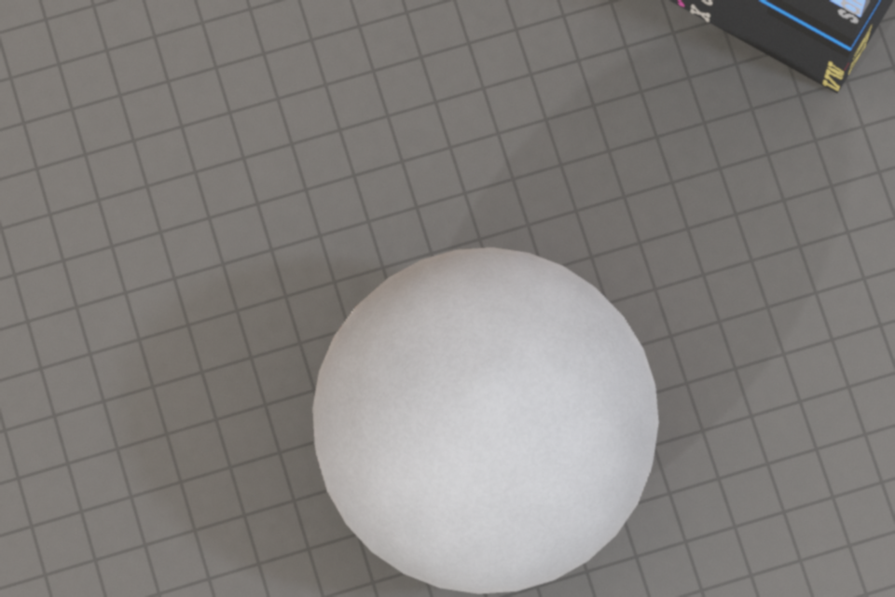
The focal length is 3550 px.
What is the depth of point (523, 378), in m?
0.655
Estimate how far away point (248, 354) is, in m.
0.725
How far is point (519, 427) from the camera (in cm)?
65.4
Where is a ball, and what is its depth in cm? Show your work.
Pixel: (485, 421)
Edges: (315, 394), (655, 446)
Apparent size = √((655 - 315)² + (446 - 394)²) = 344 px
Actual size ≈ 6.5 cm
Depth = focal length · actual size / apparent size = 3550 · 6.5 / 344 = 67.1 cm
